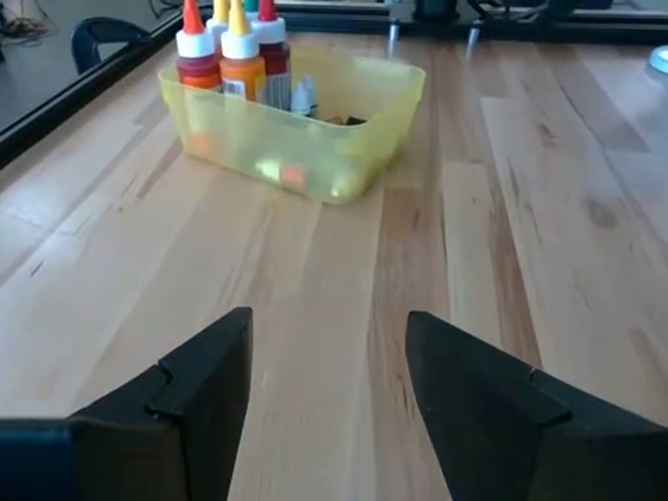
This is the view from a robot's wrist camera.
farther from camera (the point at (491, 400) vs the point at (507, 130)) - the point at (507, 130)
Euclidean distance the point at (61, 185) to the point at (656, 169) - 19.1 inches
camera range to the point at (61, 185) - 13.6 inches
